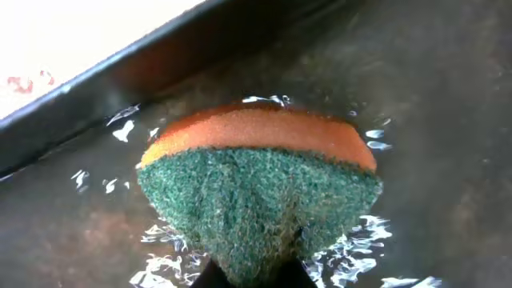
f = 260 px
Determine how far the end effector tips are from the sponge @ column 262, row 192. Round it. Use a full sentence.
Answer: The Euclidean distance from the gripper fingertips to the sponge @ column 262, row 192 is 0.04 m.
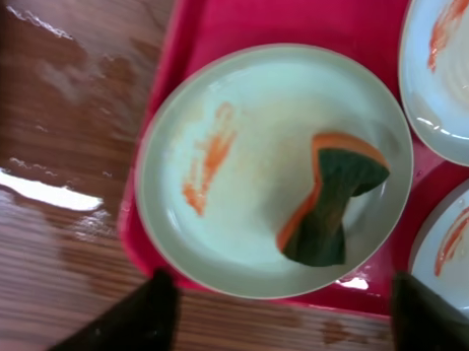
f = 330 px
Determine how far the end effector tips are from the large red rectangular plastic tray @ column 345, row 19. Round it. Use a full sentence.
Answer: The Euclidean distance from the gripper fingertips to the large red rectangular plastic tray @ column 345, row 19 is 0.17 m.
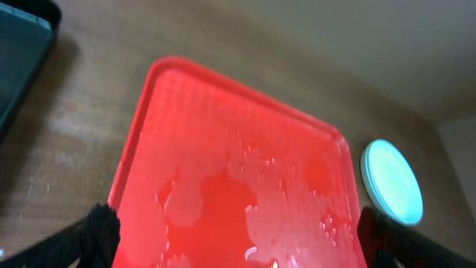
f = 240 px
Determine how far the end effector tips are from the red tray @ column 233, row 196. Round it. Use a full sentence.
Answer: The Euclidean distance from the gripper fingertips to the red tray @ column 233, row 196 is 0.24 m.
